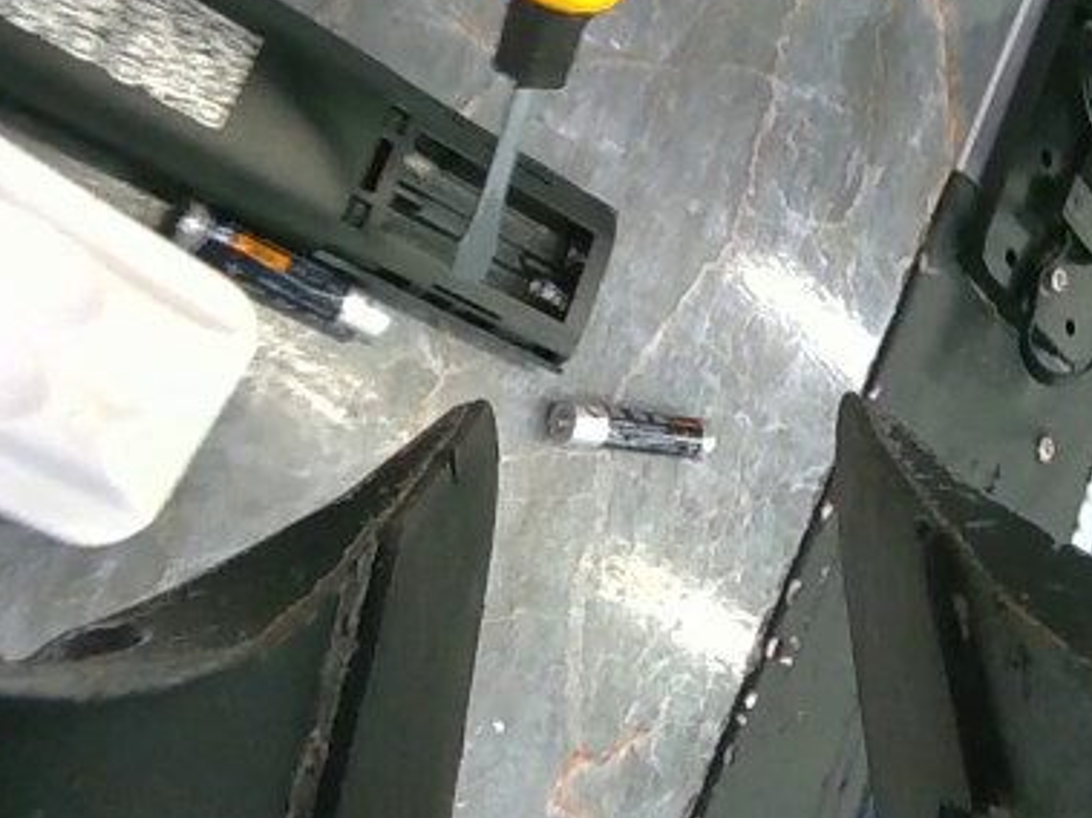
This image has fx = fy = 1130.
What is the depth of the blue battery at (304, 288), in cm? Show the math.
Physical span ≈ 4.2 cm
Edges: (177, 222), (381, 329)
Span in the image = √((381 - 177)² + (329 - 222)²) = 230 px
Depth = focal length × physical span / span in the image = 1130 × 4.2 / 230 = 20.6 cm
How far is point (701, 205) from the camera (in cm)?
28.4
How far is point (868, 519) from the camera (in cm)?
11.7
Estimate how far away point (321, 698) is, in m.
0.075
